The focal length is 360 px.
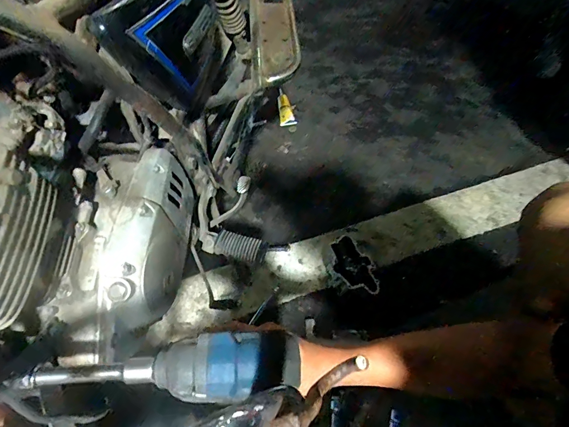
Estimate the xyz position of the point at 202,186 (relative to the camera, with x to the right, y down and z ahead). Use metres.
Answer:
(-0.150, -0.049, 0.652)

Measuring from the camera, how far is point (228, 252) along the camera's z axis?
0.640m

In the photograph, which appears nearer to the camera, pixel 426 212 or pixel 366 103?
pixel 426 212

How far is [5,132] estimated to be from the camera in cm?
36.8

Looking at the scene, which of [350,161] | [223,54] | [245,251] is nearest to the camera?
[245,251]

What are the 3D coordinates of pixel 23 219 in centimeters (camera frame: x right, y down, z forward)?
(-24.4, 0.6, 33.3)

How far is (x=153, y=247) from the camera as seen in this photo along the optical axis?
0.461 m

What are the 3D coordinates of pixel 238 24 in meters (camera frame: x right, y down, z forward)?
(-0.098, -0.401, 0.755)

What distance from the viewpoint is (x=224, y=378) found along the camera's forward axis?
12.35 inches

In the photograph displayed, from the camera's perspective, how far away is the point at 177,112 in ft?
1.707

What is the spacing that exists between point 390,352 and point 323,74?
1.049 metres

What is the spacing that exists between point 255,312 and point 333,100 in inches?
31.32

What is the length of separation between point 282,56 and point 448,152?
0.708 metres

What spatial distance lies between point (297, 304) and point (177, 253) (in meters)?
0.427

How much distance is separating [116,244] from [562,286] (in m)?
0.847

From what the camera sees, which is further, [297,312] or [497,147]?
[497,147]

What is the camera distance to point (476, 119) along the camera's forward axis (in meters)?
1.036

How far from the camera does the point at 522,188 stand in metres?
1.079

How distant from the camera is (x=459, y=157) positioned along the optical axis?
118.7 centimetres

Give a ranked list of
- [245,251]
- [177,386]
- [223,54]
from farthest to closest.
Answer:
1. [223,54]
2. [245,251]
3. [177,386]

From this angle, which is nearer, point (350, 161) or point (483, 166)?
point (350, 161)

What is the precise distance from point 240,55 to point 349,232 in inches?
20.91

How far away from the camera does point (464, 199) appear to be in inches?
42.66
